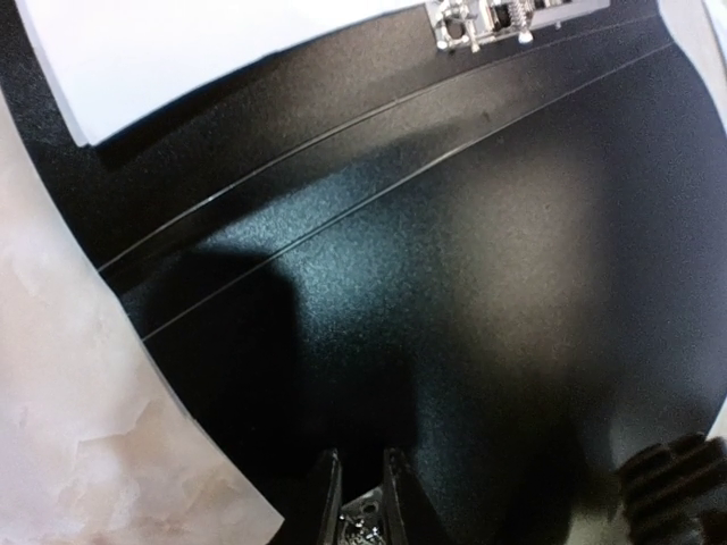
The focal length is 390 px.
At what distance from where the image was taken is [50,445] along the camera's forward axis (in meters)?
0.070

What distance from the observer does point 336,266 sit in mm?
92

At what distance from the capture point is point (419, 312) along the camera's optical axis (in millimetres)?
99

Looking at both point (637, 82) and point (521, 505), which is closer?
point (521, 505)

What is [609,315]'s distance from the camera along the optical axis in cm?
12.6

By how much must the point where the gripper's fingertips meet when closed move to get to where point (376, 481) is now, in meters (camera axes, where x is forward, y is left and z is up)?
(0.004, -0.004, -0.007)

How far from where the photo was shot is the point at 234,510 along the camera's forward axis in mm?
85

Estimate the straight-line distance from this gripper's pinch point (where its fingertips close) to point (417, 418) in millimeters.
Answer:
20

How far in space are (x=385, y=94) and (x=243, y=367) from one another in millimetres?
77

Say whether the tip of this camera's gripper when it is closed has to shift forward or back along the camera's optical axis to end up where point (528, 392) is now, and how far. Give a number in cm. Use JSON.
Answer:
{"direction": "forward", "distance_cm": 2.0}

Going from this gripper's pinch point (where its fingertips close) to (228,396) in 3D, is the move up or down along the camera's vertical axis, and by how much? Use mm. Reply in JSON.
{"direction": "up", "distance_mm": 22}

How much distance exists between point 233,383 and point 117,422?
0.033 metres

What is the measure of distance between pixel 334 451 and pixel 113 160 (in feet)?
0.289

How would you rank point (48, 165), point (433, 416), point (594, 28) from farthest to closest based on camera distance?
point (594, 28), point (433, 416), point (48, 165)

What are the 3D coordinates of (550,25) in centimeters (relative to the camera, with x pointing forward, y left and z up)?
(11.5, -7.2, 9.2)

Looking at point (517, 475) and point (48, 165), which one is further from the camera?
point (517, 475)

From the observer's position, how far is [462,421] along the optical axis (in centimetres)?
10.5

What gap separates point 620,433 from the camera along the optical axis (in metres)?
0.134

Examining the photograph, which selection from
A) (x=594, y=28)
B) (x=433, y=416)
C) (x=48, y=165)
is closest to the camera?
(x=48, y=165)

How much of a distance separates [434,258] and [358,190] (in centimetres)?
2.7

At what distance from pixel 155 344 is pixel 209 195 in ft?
0.120

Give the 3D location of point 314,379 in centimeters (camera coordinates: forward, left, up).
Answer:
(9.0, 1.1, -2.7)

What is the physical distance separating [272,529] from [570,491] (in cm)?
11.9

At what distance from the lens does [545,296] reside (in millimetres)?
113

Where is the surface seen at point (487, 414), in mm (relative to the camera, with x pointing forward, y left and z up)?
(107, -39, -45)

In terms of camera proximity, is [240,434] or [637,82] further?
[637,82]

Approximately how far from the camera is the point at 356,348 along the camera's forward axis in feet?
0.307
